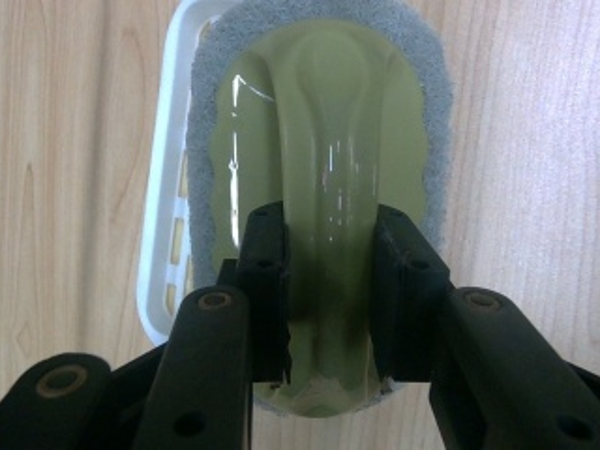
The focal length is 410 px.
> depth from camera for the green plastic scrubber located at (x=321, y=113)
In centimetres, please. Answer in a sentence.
From where the picture was taken, the green plastic scrubber located at (x=321, y=113) is about 9.3 cm away.
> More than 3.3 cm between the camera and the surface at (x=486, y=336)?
yes
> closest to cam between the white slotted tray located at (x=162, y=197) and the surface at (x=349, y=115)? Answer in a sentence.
Looking at the white slotted tray located at (x=162, y=197) and the surface at (x=349, y=115), the camera sits closer to the surface at (x=349, y=115).
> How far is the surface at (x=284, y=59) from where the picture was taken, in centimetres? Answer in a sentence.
The camera sees the surface at (x=284, y=59) at a depth of 9.5 cm.
